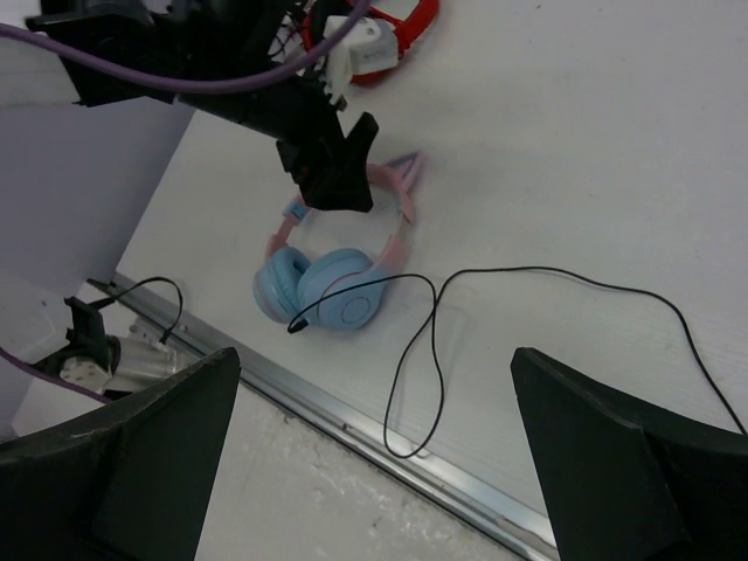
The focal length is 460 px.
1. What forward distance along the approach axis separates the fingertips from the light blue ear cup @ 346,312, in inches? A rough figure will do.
That'd be 8 in.
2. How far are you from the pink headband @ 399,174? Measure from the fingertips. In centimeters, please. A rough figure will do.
About 38 cm from the pink headband @ 399,174.
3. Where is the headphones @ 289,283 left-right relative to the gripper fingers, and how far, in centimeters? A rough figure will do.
That's 9 cm to the left.
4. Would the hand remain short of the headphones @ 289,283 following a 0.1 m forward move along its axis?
yes
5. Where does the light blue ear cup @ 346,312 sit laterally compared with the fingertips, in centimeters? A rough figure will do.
3 cm to the left, approximately.
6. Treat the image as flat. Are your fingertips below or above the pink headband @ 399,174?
In the image, the fingertips are below the pink headband @ 399,174.
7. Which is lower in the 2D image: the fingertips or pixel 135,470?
Pixel 135,470 is lower in the 2D image.
